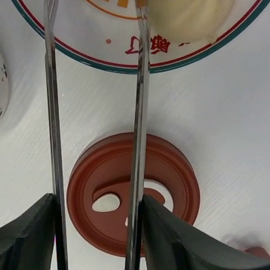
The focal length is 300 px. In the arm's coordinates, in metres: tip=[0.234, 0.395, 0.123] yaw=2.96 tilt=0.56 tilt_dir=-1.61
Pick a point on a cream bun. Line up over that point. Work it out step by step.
Cream bun: at (188, 8)
Going straight down, the gripper lands at: (109, 149)
Error right in the image ≈ 0.048 m
Error up in the image ≈ 0.097 m
Image right, in the arm's axes = (cos(yaw), sin(yaw)) = (cos(2.96), sin(2.96)) = (-0.984, 0.181)
Image up, in the arm's axes = (-sin(yaw), cos(yaw)) = (-0.181, -0.984)
Move = error right × image right + error up × image up = 0.048 × (-0.984, 0.181) + 0.097 × (-0.181, -0.984) = (-0.065, -0.087) m
New position = tip + move = (0.234, 0.395) + (-0.065, -0.087) = (0.169, 0.308) m
Distance to move = √((-0.065)² + (-0.087)²) = 0.109 m
Lined up before moving (within 0.02 m)? 0.109 ≥ 0.02, so no
